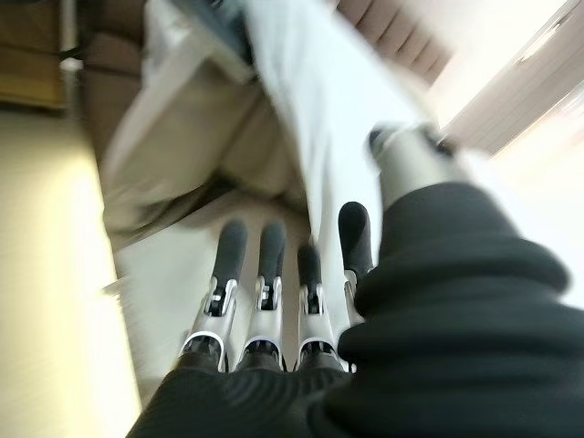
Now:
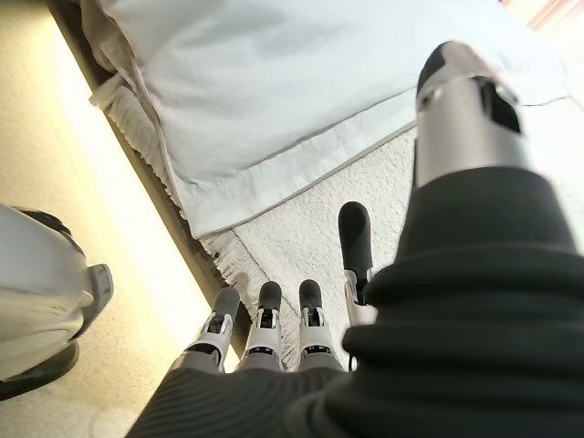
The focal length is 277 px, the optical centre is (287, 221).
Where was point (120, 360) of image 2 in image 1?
out of view
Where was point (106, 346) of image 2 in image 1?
out of view
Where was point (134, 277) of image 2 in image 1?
out of view
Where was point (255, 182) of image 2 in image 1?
out of view
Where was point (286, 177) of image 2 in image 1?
out of view
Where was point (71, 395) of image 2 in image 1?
out of view
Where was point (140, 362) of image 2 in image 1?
out of view
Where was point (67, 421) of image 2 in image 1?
out of view
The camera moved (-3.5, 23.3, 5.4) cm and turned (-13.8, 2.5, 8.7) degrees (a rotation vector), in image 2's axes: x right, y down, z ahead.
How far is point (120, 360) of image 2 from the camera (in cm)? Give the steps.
In image 1: out of view, so can't triangulate
Depth by eye ≈ 41.1 cm
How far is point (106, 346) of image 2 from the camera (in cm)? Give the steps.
In image 1: out of view, so can't triangulate
Depth by eye ≈ 41.2 cm
